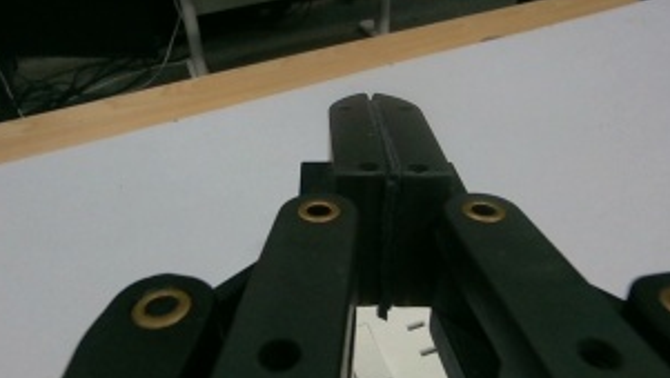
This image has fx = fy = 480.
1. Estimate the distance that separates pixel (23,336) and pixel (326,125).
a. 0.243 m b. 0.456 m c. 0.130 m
a. 0.243 m
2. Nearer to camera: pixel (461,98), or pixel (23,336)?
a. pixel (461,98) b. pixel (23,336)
b. pixel (23,336)
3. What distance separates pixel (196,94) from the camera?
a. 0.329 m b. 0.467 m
b. 0.467 m
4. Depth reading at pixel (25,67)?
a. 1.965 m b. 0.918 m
a. 1.965 m
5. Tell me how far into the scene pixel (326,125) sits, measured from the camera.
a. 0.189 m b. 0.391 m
b. 0.391 m
